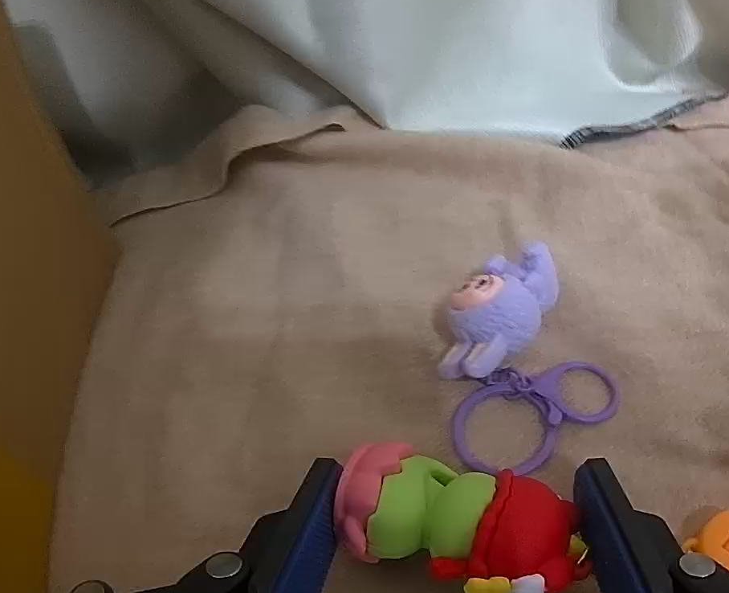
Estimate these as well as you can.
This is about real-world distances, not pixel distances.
est. distance the spot at pixel (506,103) to the spot at pixel (287,215)	12.5 cm
the spot at pixel (696,355) camera distance	12.9 cm
range offset the spot at pixel (78,125) behind the spot at pixel (223,390)	8.4 cm
